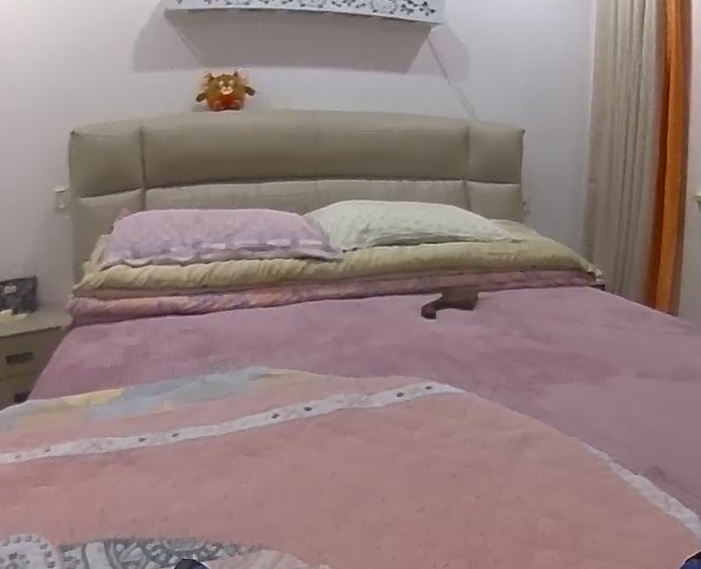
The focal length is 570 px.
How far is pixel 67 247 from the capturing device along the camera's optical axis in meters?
2.134

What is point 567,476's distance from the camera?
0.289 meters

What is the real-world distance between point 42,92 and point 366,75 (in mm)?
1354

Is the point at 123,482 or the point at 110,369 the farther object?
the point at 110,369

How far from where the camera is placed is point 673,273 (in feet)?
7.117

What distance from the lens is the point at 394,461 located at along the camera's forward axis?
1.021 ft

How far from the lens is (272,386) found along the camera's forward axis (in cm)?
42.3

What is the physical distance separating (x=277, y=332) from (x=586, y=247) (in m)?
1.932

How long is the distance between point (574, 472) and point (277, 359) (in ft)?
2.828

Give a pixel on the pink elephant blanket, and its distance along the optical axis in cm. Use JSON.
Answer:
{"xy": [282, 532], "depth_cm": 25.4}

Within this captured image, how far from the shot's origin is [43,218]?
82.07 inches

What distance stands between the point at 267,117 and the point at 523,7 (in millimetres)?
1363

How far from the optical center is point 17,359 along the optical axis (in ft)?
5.912

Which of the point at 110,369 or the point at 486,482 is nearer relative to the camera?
the point at 486,482

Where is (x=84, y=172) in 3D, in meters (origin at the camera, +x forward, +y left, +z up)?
(1.952, 0.996, 0.455)

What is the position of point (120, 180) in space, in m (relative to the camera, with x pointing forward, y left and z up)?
(1.988, 0.856, 0.413)

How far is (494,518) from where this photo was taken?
256mm

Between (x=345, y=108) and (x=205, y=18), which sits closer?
(x=205, y=18)
